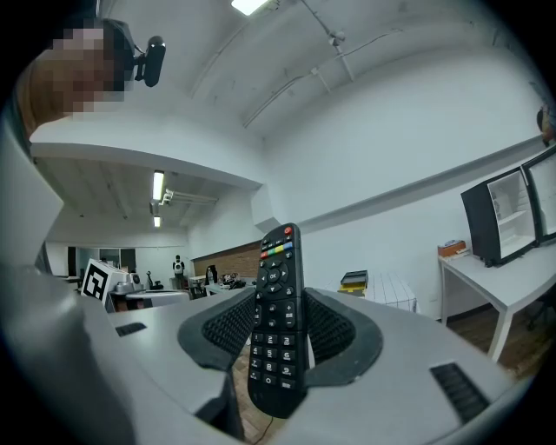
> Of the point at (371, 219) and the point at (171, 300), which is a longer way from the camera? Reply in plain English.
Ranking the point at (371, 219) and the point at (171, 300) by depth, the farther comes out as the point at (371, 219).
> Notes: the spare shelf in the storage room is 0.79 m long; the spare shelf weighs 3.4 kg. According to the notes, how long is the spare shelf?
0.79 m
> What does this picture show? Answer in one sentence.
It shows a gripper holding a black remote control in a white-walled room with tables and equipment.
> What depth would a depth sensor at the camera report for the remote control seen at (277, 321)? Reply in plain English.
The remote control seen at (277, 321) has a depth from the camera of 88 mm.
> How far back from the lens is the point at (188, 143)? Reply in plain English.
The camera depth at the point at (188, 143) is 1114 mm.
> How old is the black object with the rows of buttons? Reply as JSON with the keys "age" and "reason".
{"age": null, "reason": "The photo doesn't show how old it is."}
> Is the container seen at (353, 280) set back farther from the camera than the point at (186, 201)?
No.
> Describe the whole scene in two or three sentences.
A gripper with dark, textured fingers holds a black remote control upright in a large room with white walls. On the right, a white table holds a small black and white appliance with its door open. Farther back there are more tables and equipment under bright ceiling lights, and part of a person, with the face blurred out, is at the upper left.
